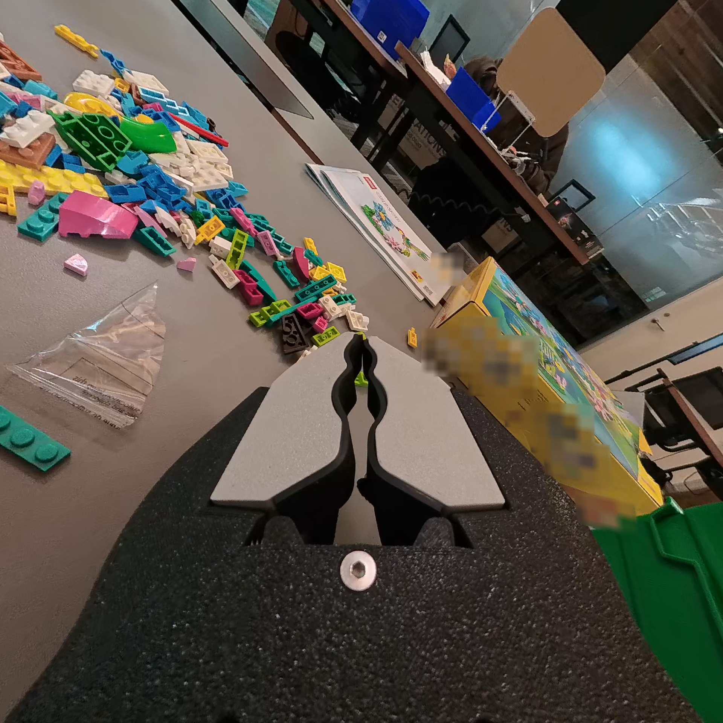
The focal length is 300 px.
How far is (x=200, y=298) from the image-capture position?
166 millimetres

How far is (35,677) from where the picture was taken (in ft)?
0.253

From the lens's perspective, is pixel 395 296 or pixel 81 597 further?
pixel 395 296

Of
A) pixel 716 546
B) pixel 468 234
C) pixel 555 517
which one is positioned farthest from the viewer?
pixel 468 234

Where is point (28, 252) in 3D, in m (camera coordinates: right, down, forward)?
(-0.139, -0.045, 0.126)

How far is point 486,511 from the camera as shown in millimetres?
62

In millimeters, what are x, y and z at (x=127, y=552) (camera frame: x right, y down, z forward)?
(-42, 34, 55)

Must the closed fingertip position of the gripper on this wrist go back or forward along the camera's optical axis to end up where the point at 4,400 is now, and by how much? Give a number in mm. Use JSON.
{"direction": "back", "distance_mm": 44}

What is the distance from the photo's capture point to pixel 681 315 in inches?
116.77

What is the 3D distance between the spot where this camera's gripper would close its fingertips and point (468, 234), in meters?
1.786

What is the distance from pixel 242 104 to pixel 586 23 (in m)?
1.390

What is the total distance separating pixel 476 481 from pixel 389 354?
5.4 centimetres

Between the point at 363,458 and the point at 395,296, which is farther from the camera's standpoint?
the point at 395,296

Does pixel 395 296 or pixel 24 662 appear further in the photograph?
pixel 395 296

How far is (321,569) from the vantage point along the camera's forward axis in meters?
0.049

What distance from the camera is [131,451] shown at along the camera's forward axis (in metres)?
0.113

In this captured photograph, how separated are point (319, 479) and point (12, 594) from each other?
9.3 centimetres

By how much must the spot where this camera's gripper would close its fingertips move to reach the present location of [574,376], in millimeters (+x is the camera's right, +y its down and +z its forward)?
(226, 26, 179)

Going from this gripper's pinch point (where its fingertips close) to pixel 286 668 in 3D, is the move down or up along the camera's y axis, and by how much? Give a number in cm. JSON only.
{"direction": "down", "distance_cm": 5.0}

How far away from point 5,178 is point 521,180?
1657 mm

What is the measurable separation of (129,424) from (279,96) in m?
0.470

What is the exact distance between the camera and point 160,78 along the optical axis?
254 mm

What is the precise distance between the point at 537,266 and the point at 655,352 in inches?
59.05

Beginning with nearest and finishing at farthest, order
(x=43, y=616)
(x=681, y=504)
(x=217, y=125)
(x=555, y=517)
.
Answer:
(x=555, y=517) → (x=43, y=616) → (x=217, y=125) → (x=681, y=504)

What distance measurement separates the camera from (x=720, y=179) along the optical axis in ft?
8.275

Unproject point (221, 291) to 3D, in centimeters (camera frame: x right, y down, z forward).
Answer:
(-8.1, -4.1, 17.7)

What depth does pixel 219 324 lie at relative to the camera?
0.165 m
